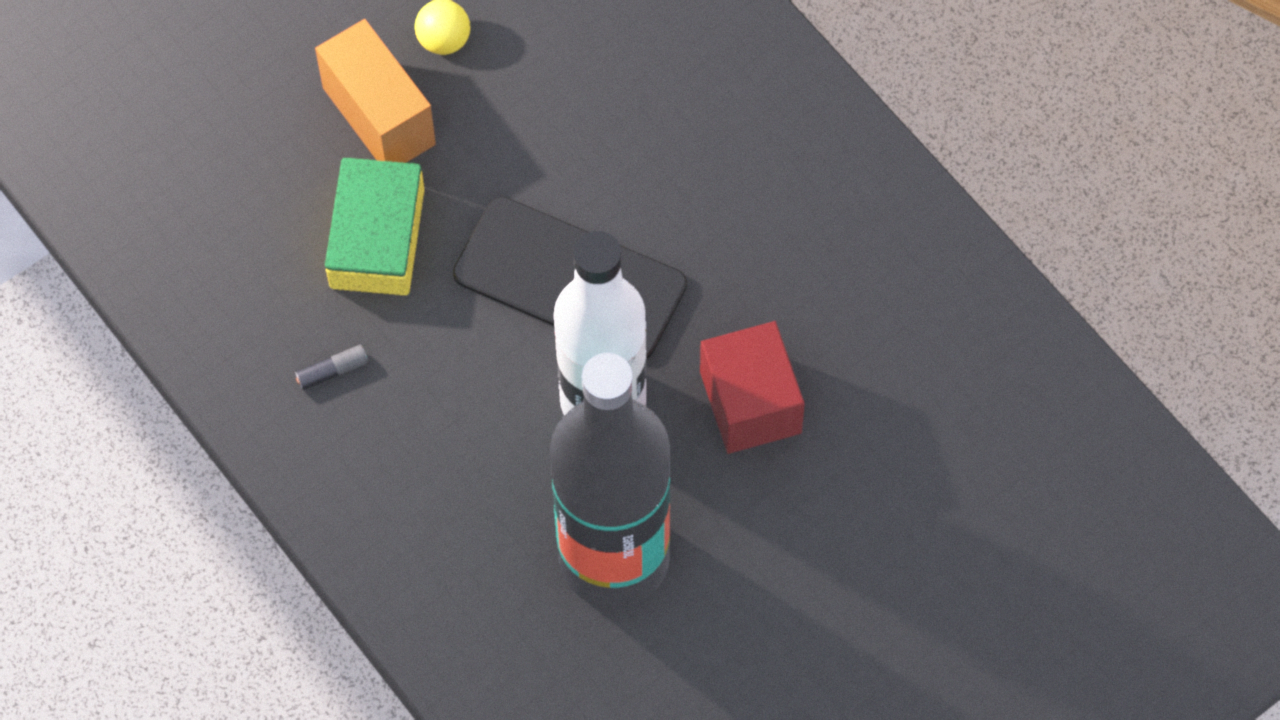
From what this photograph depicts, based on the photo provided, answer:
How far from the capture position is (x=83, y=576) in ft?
9.86

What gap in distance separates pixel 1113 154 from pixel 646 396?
3.423 feet

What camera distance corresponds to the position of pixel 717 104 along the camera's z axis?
2.37 m

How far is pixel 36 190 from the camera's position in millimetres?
2342

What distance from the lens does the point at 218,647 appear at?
2974 millimetres

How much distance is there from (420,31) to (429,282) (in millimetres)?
192

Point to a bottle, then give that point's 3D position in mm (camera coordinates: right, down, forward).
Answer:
(598, 318), at (-27, -27, 2108)

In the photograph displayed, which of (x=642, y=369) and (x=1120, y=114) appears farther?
(x=1120, y=114)

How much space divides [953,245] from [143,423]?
3.381ft

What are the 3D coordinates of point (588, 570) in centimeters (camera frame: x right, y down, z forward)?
(-3.4, 14.0, 215.0)

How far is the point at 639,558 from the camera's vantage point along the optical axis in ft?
7.00

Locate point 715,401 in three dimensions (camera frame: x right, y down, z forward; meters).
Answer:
(0.052, 0.029, 2.240)

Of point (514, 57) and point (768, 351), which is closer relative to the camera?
point (768, 351)

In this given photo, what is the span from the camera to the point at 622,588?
2173 mm

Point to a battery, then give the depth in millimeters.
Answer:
[331, 367], 2267 millimeters

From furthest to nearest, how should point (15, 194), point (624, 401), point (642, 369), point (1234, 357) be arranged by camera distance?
point (1234, 357), point (15, 194), point (642, 369), point (624, 401)

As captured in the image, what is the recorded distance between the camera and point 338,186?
2.30m

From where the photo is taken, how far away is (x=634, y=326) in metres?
2.13

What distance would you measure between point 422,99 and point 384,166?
2.16 inches
